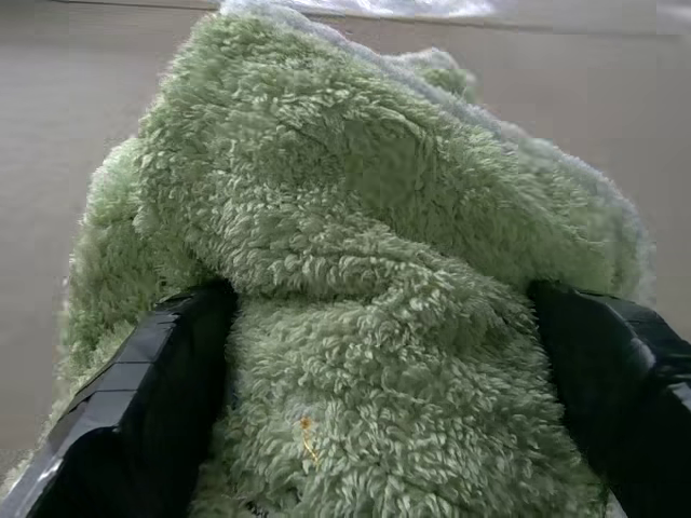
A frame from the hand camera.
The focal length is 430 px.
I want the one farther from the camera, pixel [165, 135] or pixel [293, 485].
The farther one is pixel [165, 135].
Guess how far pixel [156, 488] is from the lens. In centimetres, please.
Roughly 6.2cm from the viewpoint.
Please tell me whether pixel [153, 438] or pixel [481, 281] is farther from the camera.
Pixel [481, 281] is more distant.
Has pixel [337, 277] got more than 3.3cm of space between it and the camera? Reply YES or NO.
YES
